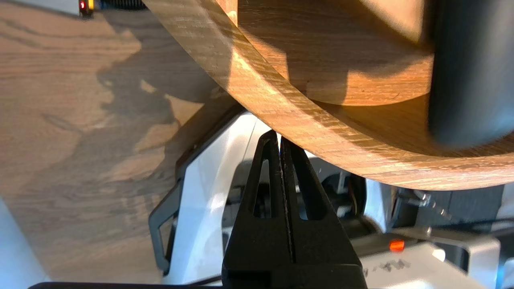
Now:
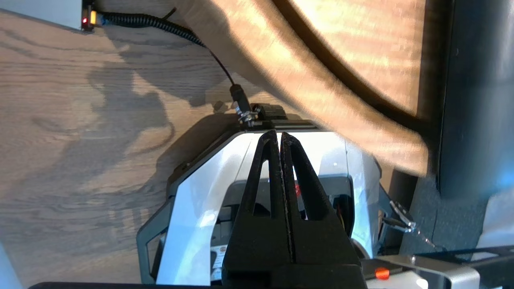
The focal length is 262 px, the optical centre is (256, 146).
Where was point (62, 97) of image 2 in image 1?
[67, 87]
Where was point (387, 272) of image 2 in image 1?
[402, 244]
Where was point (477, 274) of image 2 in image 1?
[496, 244]
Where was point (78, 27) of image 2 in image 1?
[76, 12]
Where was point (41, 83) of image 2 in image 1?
[46, 73]
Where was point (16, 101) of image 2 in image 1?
[23, 92]
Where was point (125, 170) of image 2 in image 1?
[134, 157]
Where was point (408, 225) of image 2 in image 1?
[423, 199]
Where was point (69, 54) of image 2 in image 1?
[70, 42]
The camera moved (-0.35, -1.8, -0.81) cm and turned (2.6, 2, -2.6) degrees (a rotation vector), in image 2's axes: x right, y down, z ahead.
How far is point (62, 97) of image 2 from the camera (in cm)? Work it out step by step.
Match in image 1: (67, 87)
Lens distortion: small
Without the rotation = (67, 87) rotated by (-2.6, -2, 2.6) degrees = (57, 89)
Parallax in y = 89 - 97 = -8 px, too small to triangulate
Depth ≈ 59.5 cm
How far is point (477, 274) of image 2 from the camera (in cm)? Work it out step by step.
Match in image 1: (496, 244)
Lens distortion: small
Without the rotation = (496, 244) rotated by (-2.6, -2, 2.6) degrees = (479, 265)
Parallax in y = 265 - 274 = -9 px, too small to triangulate
Depth ≈ 34.9 cm
